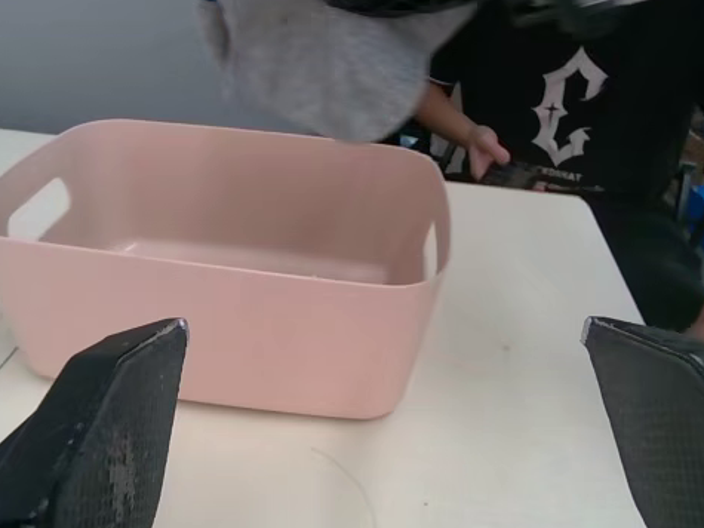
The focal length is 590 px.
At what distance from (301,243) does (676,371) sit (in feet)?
1.132

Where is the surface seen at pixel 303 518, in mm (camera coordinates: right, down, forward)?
(-22, 113, 257)

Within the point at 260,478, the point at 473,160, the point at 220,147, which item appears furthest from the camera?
the point at 473,160

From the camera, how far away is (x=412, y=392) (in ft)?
1.070

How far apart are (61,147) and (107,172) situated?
0.036 m

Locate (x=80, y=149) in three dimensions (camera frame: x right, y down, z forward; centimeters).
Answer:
(-17.3, -7.3, 37.0)

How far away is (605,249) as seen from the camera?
0.496 metres

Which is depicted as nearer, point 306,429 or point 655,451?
point 655,451

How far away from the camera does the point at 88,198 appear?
38.0cm

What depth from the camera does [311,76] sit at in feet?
0.734

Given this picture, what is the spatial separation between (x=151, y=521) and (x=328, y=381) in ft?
0.657

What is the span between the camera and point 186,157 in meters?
0.389

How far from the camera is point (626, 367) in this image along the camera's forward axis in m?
0.088

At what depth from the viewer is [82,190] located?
0.374 meters

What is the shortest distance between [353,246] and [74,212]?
0.183m

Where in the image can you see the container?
[246, 332]

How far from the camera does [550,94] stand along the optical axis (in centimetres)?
81.7

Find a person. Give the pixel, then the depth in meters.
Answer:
(632,89), 0.805 meters

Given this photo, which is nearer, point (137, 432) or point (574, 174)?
point (137, 432)
